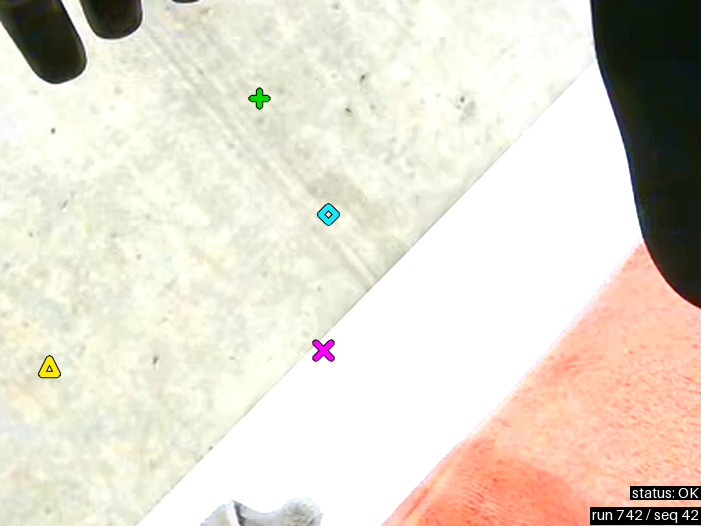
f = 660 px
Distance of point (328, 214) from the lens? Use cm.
roughly 66.2 centimeters
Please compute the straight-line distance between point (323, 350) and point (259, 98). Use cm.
roughly 25.1 centimeters
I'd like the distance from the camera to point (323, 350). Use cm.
roughly 62.5 centimeters
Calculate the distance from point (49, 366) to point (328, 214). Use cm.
roughly 29.5 centimeters
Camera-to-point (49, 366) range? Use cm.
roughly 56.9 centimeters
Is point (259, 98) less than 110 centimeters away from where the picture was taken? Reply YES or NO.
YES
